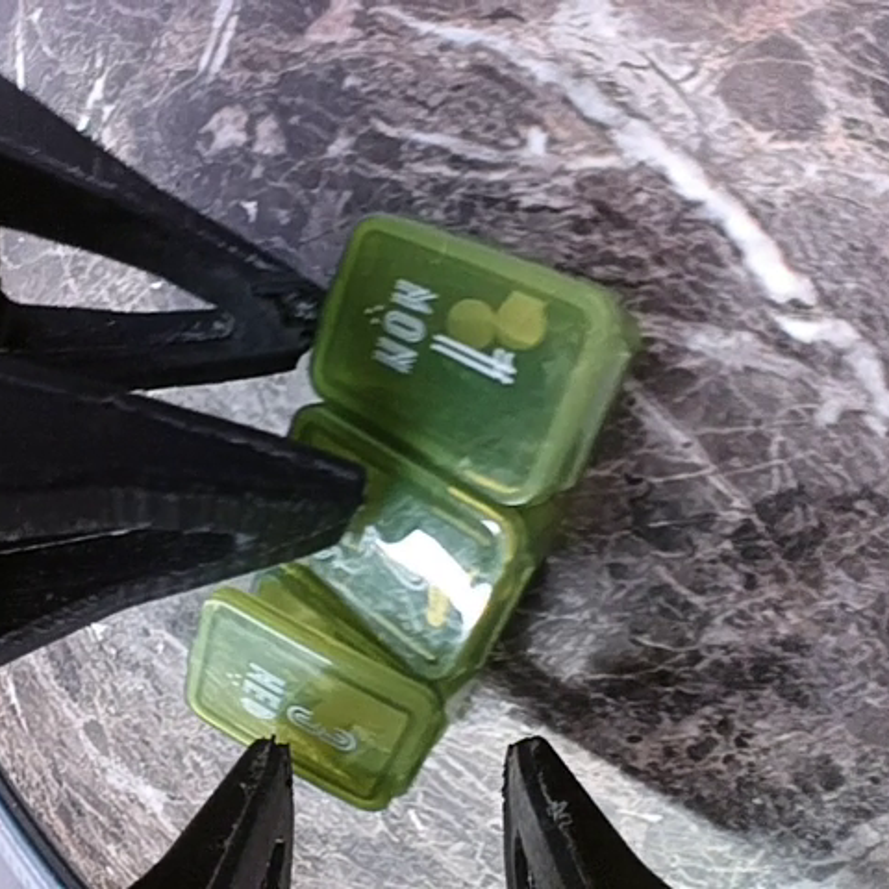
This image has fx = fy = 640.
In the tool frame, the up-or-down offset from the tool line to the green pill organizer at column 469, row 369 is 6.2 cm up.
Along the tool axis, the green pill organizer at column 469, row 369 sits beyond the tool tip by 1.3 cm.
The lateral move that lines the hand up with the green pill organizer at column 469, row 369 is 0.9 cm right.
